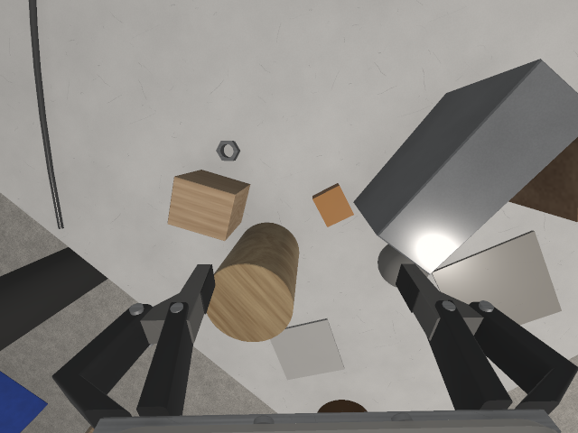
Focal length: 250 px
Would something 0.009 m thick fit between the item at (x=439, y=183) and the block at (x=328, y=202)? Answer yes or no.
no
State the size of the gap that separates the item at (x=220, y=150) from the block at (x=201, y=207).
0.014 m
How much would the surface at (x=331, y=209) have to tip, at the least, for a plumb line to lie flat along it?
90°
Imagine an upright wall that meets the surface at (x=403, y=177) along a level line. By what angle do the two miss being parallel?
0°
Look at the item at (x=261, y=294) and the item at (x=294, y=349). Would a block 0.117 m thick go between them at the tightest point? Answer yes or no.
no
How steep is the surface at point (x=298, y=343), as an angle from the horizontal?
0°
